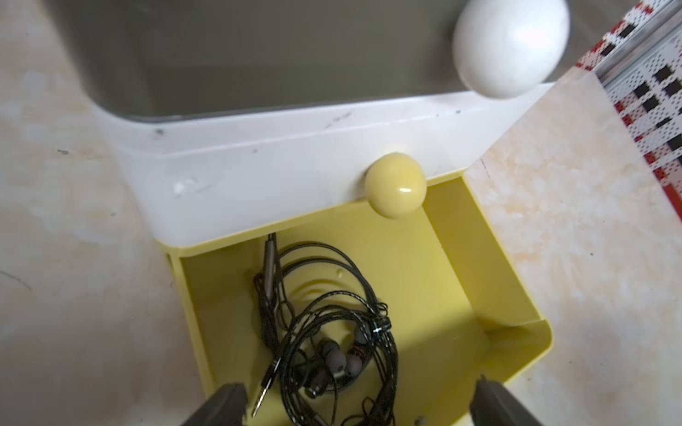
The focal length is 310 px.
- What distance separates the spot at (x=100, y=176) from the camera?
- approx. 213 mm
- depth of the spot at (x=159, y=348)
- approx. 181 mm
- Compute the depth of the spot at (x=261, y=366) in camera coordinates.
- approx. 189 mm
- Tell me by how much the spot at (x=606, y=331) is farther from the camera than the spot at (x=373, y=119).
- approx. 179 mm
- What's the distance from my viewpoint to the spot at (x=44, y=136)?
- approx. 214 mm
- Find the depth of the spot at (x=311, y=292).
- approx. 215 mm
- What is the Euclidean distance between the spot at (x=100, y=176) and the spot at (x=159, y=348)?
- approx. 113 mm
